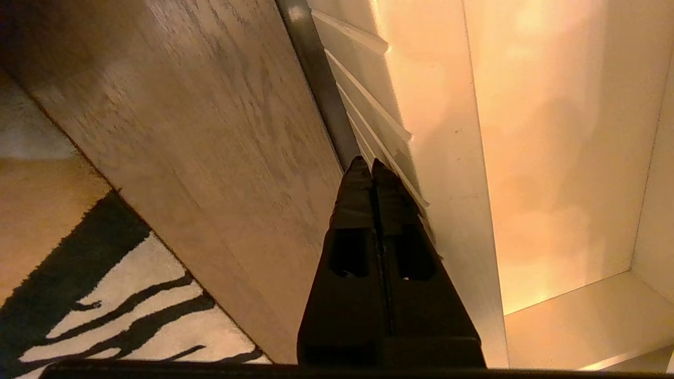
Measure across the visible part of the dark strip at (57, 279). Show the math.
Physical span ≈ 8.8 cm
Edge pixels: (41, 263), (78, 300)
Apparent span = sqrt((78 - 41)^2 + (300 - 263)^2) = 52 px
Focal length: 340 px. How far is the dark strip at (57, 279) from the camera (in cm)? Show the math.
Depth = focal length * physical span / apparent span = 340 * 8.8 / 52 = 57.5 cm
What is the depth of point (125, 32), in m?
0.414
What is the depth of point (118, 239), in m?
0.543
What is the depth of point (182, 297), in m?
0.624
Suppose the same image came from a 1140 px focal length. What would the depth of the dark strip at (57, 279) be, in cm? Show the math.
Depth = focal length * physical span / apparent span = 1140 * 8.8 / 52 = 192.9 cm
